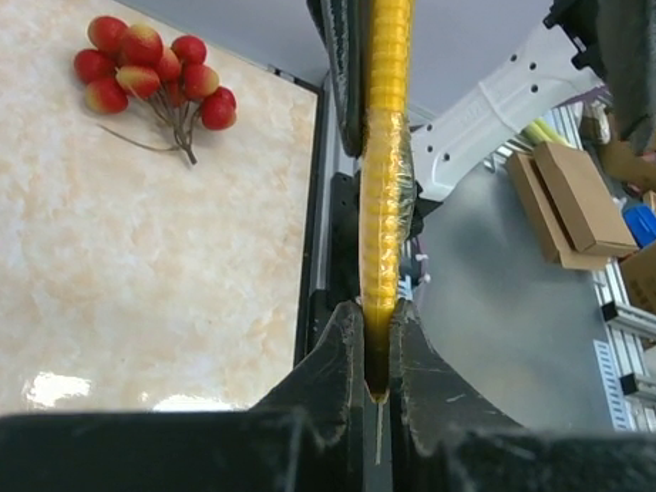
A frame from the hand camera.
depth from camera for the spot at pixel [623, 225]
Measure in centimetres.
88.6
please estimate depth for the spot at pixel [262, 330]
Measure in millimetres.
571
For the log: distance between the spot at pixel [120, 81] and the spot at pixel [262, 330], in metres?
0.293
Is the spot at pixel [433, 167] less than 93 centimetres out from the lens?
yes
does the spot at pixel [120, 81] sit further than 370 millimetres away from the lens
yes
